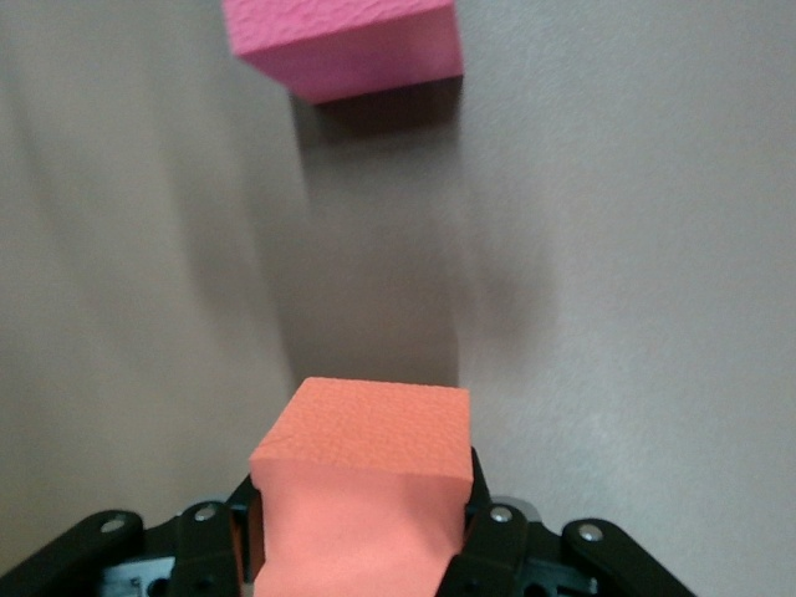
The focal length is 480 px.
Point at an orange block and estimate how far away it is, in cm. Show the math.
Location: (363, 465)
Opposite edges: (259, 487), (470, 487)
Apparent span = 470 − 259 = 211 px
Real span ≈ 5.6 cm
Distance from the camera = focal length × real span ÷ apparent span = 480 × 5.6 ÷ 211 = 12.7 cm
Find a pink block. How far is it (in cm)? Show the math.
Location: (330, 49)
Opposite edges: (233, 51), (460, 51)
Apparent span = 460 − 233 = 227 px
Real span ≈ 6.9 cm
Distance from the camera = focal length × real span ÷ apparent span = 480 × 6.9 ÷ 227 = 14.6 cm
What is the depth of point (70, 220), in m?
0.212
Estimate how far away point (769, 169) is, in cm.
16.4
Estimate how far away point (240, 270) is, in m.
0.202
